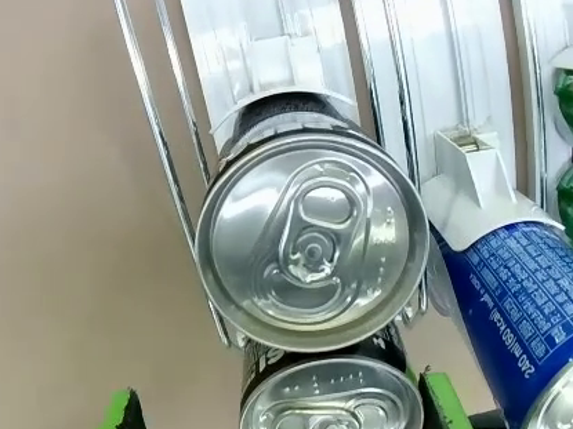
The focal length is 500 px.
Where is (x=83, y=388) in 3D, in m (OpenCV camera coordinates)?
(-0.125, 0.107, 0.278)

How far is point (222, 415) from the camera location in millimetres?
287

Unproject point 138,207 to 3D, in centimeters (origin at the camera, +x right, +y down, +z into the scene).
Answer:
(-7.2, -0.4, 23.6)

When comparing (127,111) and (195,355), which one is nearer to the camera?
(127,111)

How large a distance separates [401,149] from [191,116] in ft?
0.311

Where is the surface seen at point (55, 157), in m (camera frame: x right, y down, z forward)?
(-0.111, -0.029, 0.225)

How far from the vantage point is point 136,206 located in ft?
0.774

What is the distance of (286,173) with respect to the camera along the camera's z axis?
10.4 cm

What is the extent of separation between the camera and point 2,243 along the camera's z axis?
0.786ft

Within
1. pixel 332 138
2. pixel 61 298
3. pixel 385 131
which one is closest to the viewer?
pixel 332 138

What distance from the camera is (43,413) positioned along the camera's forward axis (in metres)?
0.285

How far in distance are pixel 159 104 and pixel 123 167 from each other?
0.036m

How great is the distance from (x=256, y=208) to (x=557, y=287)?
8.9 centimetres

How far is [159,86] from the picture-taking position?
21.5 cm

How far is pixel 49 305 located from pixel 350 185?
0.711 feet

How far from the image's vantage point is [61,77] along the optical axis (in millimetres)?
210

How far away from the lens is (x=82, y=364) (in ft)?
0.887

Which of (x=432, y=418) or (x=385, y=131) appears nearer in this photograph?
(x=432, y=418)

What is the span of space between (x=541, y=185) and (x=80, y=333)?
260 mm

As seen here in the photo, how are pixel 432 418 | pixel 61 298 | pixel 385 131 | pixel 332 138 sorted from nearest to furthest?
pixel 332 138 → pixel 432 418 → pixel 385 131 → pixel 61 298

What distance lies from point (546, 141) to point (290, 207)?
172 millimetres

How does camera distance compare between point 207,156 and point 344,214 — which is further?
point 207,156

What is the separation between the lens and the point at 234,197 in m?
0.106
